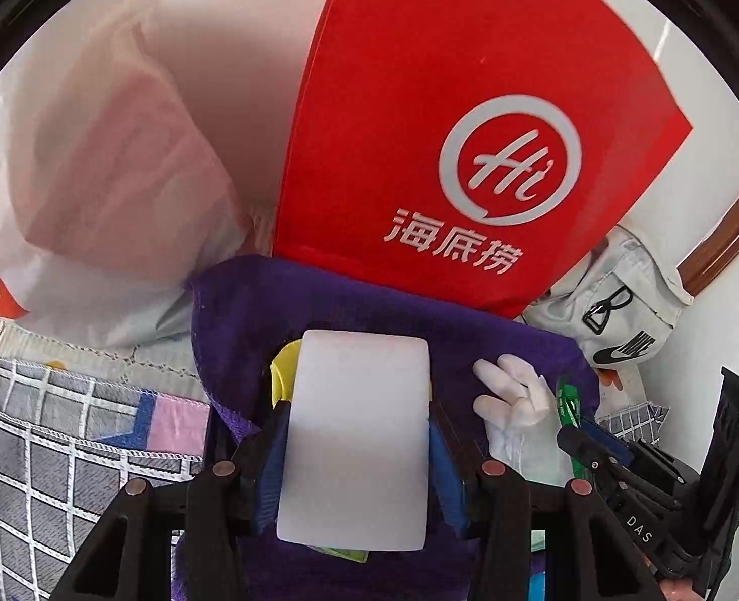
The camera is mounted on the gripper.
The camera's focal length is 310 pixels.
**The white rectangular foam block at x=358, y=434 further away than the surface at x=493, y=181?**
No.

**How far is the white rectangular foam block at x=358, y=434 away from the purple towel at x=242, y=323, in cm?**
10.1

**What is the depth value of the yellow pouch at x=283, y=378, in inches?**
6.2

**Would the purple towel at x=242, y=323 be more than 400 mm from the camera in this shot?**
No.

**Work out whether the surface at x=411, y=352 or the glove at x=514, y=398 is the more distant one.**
glove at x=514, y=398

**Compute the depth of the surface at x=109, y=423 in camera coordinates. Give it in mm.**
130

